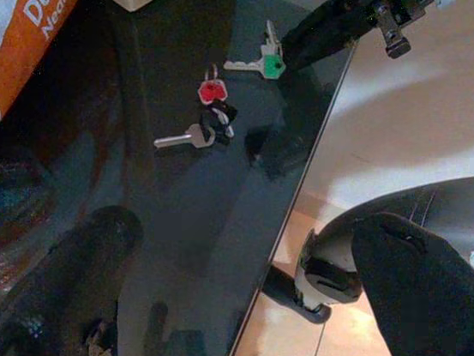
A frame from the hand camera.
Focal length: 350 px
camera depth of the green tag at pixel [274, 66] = 30 centimetres
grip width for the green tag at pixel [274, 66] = 2 centimetres
